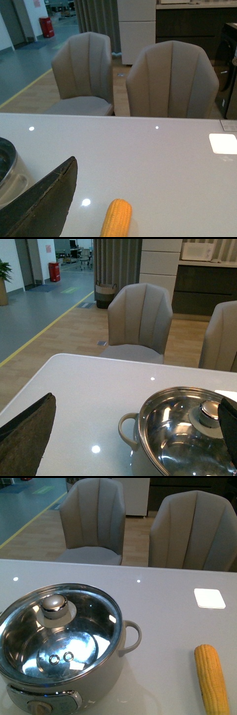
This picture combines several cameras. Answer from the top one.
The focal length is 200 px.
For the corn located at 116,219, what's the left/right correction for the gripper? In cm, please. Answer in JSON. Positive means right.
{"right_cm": -5.7}
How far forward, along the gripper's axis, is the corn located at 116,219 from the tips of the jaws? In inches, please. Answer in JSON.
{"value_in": 6.1}
